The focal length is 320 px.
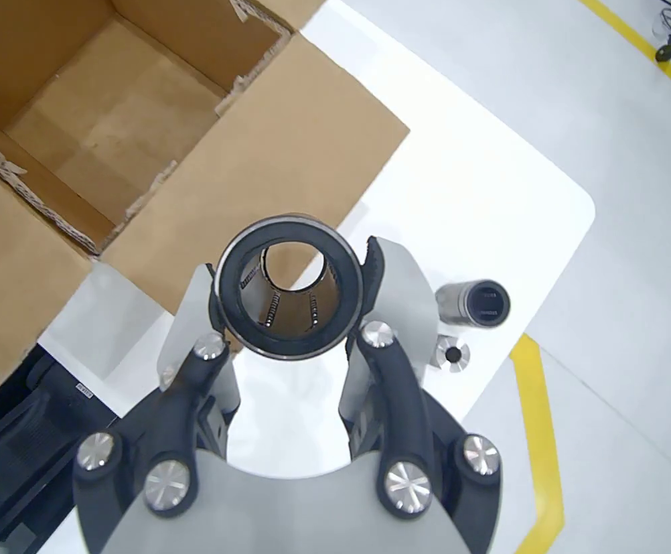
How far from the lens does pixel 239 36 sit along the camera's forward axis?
27.2 cm

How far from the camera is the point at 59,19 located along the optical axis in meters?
0.309

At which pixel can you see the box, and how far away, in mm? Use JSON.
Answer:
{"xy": [301, 120], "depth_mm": 236}

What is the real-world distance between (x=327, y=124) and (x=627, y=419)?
1.469 metres

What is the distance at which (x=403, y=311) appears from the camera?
9.4 centimetres

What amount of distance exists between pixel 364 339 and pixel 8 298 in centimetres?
25.9

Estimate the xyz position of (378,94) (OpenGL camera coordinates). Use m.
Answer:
(0.056, 0.247, -0.423)

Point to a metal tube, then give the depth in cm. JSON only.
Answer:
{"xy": [286, 318], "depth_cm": 11.6}

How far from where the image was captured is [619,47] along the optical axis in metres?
1.323

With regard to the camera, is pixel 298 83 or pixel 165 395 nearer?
pixel 165 395

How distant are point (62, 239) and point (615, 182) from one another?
1646 mm

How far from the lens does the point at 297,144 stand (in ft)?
0.768

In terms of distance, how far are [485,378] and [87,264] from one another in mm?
431

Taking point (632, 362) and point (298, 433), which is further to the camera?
point (632, 362)

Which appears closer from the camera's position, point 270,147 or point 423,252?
point 270,147

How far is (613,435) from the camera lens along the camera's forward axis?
1.108 m

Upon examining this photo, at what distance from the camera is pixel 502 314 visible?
346 mm

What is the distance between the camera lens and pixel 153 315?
14.04 inches

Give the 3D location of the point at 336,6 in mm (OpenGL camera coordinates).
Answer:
(2, 384, -424)
